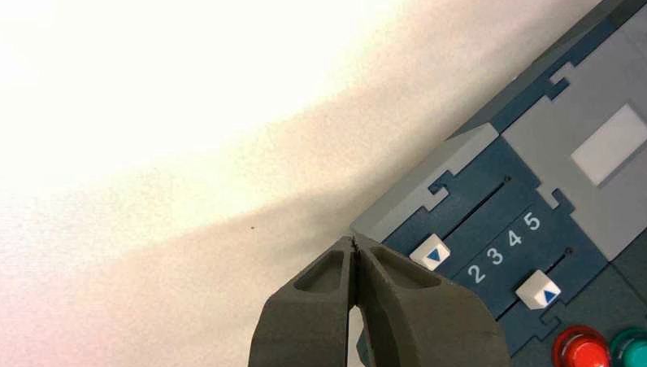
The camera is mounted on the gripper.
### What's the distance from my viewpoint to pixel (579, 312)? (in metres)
0.199 metres

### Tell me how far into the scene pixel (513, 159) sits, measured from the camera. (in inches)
8.1 inches

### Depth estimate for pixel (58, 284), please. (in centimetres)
27.6 centimetres

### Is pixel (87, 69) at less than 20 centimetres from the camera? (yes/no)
No

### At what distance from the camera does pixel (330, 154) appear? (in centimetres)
28.9 centimetres

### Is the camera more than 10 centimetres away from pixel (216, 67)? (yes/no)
Yes

